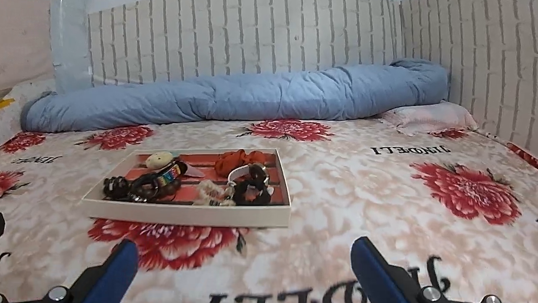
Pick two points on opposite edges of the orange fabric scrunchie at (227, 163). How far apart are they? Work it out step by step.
True size ~ 9.9 cm
Edges: (215, 169), (260, 151)
Size in pixels = sqrt((260 - 215)**2 + (169 - 151)**2) = 48 px
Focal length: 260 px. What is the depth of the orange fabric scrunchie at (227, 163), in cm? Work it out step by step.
Distance from the camera = focal length * true size / size in pixels = 260 * 9.9 / 48 = 53.6 cm
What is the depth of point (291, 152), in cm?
58.4
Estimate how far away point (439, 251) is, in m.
0.254
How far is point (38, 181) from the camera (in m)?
0.492
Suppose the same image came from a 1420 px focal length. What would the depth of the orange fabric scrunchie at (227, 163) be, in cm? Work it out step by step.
Distance from the camera = focal length * true size / size in pixels = 1420 * 9.9 / 48 = 292.9 cm
